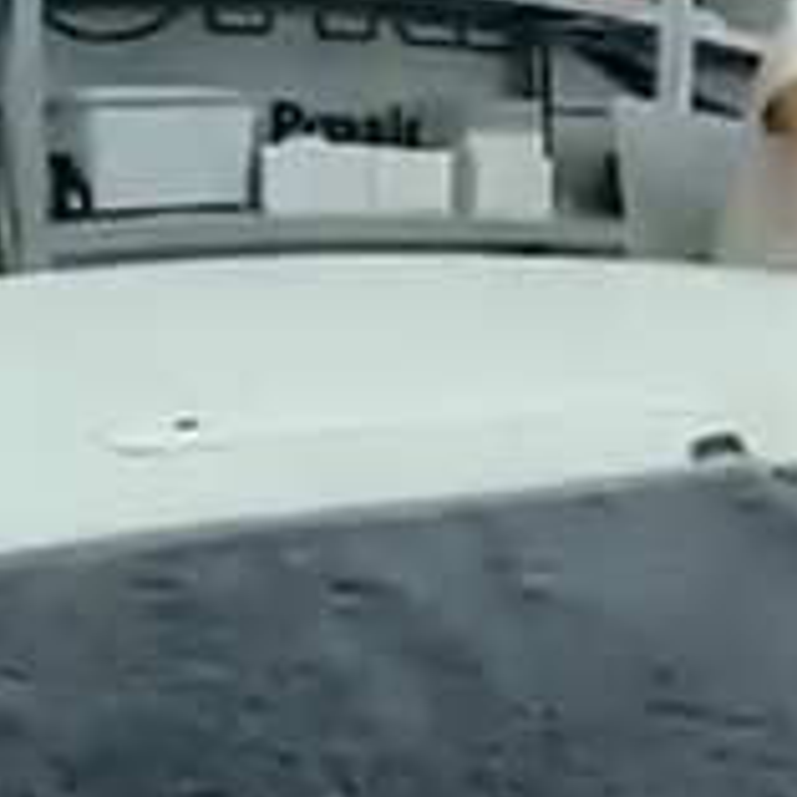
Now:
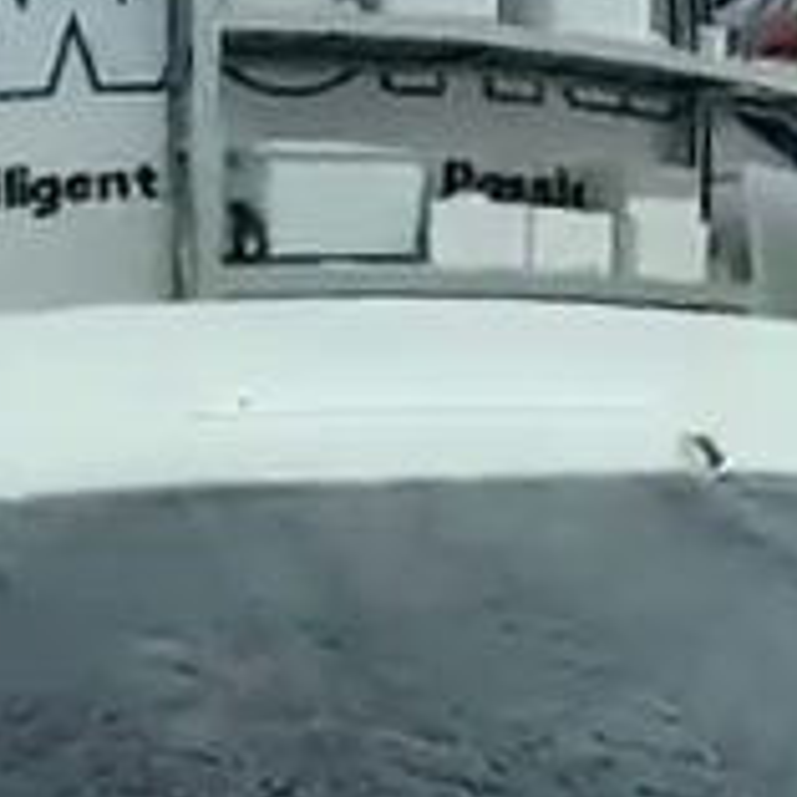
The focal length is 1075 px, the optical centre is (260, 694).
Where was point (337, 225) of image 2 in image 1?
[165, 175]
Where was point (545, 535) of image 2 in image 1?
[756, 686]
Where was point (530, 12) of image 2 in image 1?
out of view
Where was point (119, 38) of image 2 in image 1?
out of view
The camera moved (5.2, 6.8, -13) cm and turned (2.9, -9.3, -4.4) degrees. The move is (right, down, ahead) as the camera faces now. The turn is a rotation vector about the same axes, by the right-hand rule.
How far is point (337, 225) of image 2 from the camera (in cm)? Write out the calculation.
In image 1: (165, 175)
Lens distortion: too large to triangulate
Depth by eye: about 230.0 cm
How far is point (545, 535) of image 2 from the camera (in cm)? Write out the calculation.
In image 1: (756, 686)
Lens distortion: too large to triangulate
Depth by eye: about 32.4 cm
